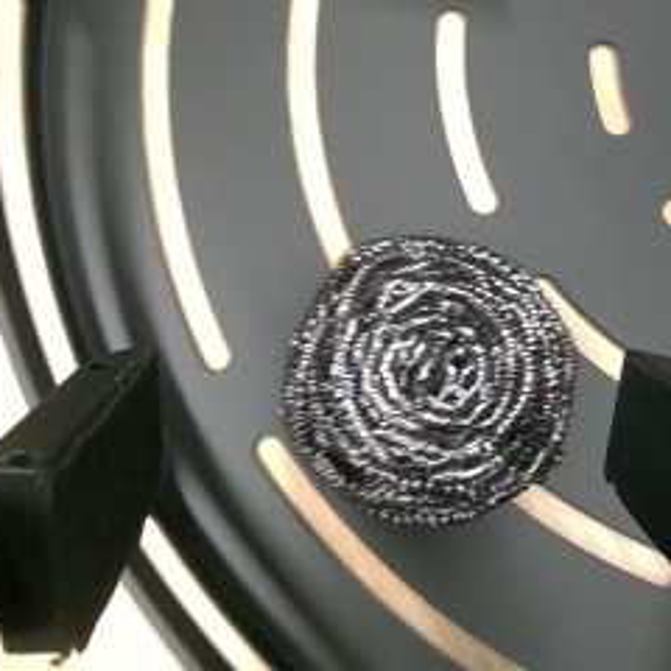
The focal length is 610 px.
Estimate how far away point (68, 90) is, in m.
0.163
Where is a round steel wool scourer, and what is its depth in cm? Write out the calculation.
Location: (431, 370)
Edge pixels: (290, 351), (569, 413)
Size in pixels = √((569 - 290)² + (413 - 351)²) = 286 px
Physical size ≈ 5.6 cm
Depth = focal length × physical size / size in pixels = 610 × 5.6 / 286 = 11.9 cm
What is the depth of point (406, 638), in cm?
15.1
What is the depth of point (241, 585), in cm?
15.3
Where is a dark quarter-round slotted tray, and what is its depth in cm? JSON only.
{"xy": [213, 102], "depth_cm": 16.3}
